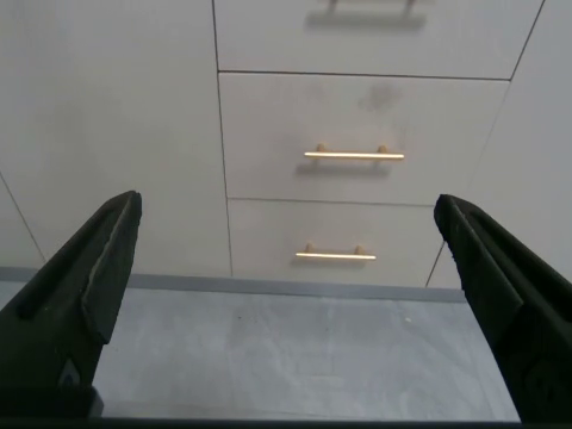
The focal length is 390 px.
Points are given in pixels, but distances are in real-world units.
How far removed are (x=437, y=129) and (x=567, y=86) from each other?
175mm

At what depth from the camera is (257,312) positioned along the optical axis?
0.865 m

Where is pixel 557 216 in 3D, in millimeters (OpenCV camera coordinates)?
(471, 3, 711)

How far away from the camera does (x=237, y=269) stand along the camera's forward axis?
30.90 inches

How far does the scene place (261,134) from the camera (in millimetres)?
597

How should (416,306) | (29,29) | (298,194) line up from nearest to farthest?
(29,29), (298,194), (416,306)

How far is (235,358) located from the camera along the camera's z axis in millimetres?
782

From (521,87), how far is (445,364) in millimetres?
540

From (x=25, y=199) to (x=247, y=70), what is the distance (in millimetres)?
475

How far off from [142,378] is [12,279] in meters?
0.439

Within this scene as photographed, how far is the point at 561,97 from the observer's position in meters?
0.572

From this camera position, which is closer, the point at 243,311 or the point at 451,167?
the point at 451,167

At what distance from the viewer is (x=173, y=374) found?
2.446ft

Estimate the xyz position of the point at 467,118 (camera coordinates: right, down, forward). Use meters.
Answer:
(0.263, -0.140, 0.585)

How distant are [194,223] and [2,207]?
1.179ft

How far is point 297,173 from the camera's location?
2.101 ft

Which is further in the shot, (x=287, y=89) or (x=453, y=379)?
(x=453, y=379)

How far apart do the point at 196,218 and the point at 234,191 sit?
9.8 cm

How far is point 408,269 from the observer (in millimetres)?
785

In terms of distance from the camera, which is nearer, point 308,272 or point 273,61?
point 273,61

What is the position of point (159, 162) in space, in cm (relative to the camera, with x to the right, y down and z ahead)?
(-21.0, -8.5, 63.3)

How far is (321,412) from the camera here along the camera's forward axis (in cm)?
72.3

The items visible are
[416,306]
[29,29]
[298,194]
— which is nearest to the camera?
[29,29]
